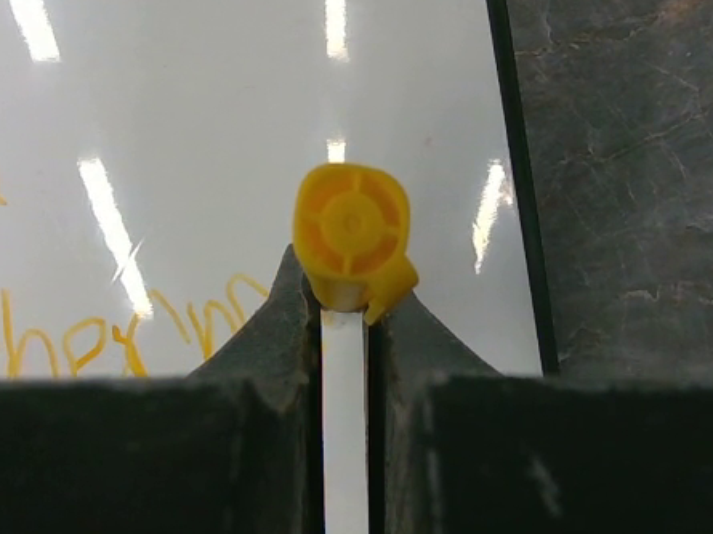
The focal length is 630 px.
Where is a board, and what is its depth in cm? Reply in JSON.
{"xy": [114, 44], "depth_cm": 20.3}
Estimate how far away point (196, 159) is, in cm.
20.8
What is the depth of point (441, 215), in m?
0.205
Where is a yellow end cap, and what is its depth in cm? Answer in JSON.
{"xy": [350, 239], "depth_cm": 7.6}
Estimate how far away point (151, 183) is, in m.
0.212
